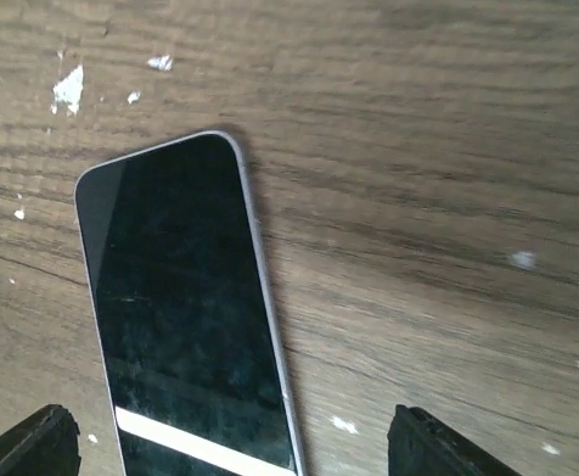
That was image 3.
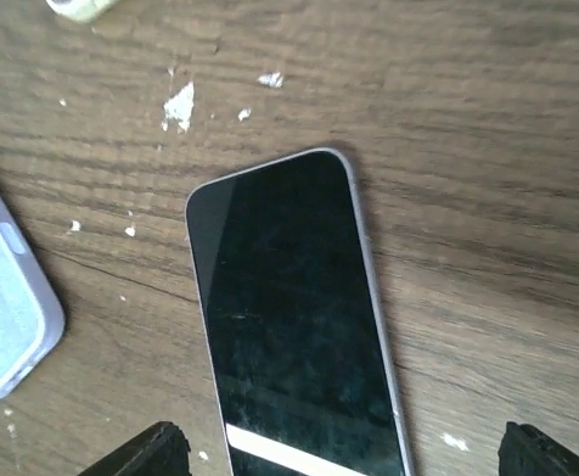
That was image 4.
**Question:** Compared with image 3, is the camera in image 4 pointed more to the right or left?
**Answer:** Left.

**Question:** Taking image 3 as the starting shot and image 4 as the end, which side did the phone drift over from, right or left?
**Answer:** Left.

